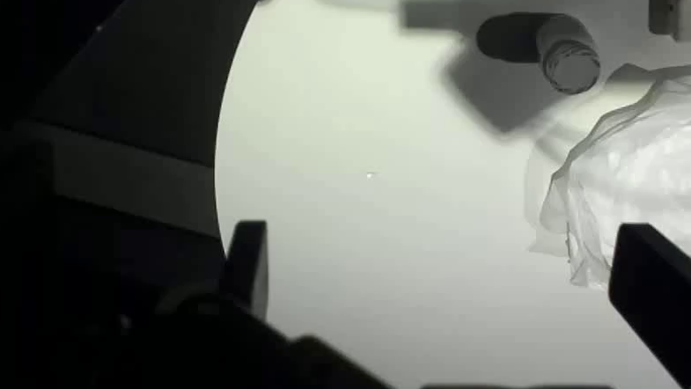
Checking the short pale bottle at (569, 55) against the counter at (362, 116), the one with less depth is the short pale bottle.
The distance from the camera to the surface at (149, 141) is 67.3in.
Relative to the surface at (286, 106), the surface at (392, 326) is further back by 5.6in.
